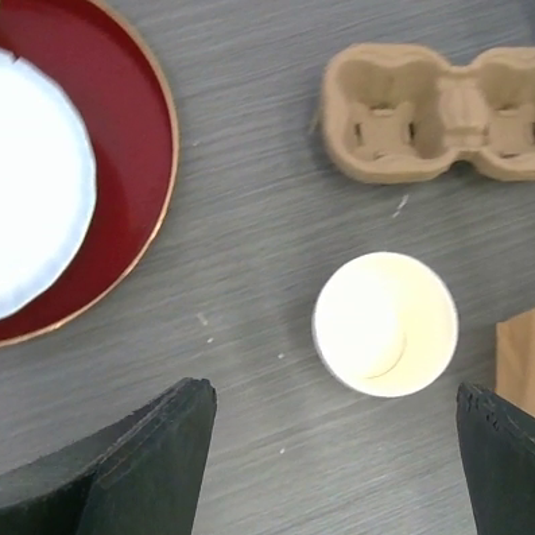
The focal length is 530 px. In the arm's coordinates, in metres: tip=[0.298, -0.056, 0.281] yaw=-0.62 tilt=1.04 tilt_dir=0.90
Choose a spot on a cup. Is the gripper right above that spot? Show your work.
Cup: at (384, 313)
Going straight down, the gripper lands at: (304, 406)
Error right in the picture ≈ 0.060 m
Error up in the picture ≈ 0.070 m
Picture right, in the arm's axes = (cos(yaw), sin(yaw)) = (cos(-0.62), sin(-0.62)) = (0.814, -0.581)
Picture up, in the arm's axes = (-sin(yaw), cos(yaw)) = (0.581, 0.814)
Move = error right * picture right + error up * picture up = 0.060 * (0.814, -0.581) + 0.070 * (0.581, 0.814) = (0.090, 0.022) m
New position = tip + move = (0.298, -0.056) + (0.090, 0.022) = (0.388, -0.034) m
Distance to move = sqrt(0.090^2 + 0.022^2) = 0.093 m
Lined up (within 0.02 m)? 0.093 >= 0.02, so no
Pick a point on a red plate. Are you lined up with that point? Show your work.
Red plate: at (84, 46)
Going straight down, the gripper lands at: (304, 406)
Error right in the picture ≈ -0.180 m
Error up in the picture ≈ 0.285 m
Picture right, in the arm's axes = (cos(yaw), sin(yaw)) = (cos(-0.62), sin(-0.62)) = (0.814, -0.581)
Picture up, in the arm's axes = (-sin(yaw), cos(yaw)) = (0.581, 0.814)
Move = error right * picture right + error up * picture up = -0.180 * (0.814, -0.581) + 0.285 * (0.581, 0.814) = (0.019, 0.337) m
New position = tip + move = (0.298, -0.056) + (0.019, 0.337) = (0.317, 0.281) m
Distance to move = sqrt(0.019^2 + 0.337^2) = 0.338 m
Lined up (within 0.02 m)? 0.338 >= 0.02, so no
